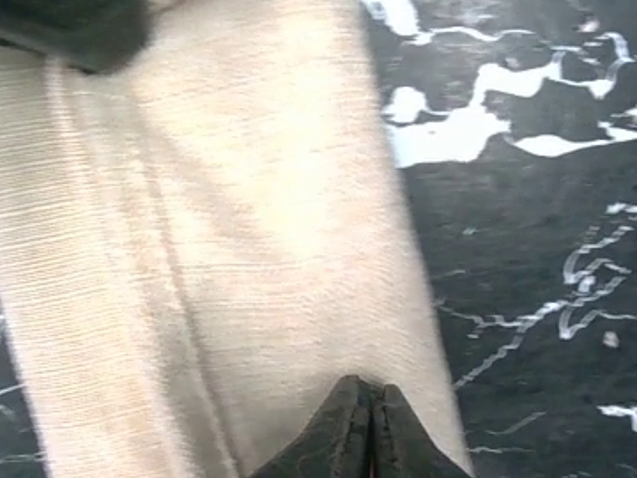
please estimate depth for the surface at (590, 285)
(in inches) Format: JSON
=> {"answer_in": 6.8}
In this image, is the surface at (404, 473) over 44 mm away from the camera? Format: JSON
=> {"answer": true}
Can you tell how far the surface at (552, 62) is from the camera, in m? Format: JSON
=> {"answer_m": 0.166}
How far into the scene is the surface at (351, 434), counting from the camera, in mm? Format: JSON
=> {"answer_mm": 110}
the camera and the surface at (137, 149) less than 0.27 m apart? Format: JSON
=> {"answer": true}
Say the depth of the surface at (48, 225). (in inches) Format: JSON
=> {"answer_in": 6.0}
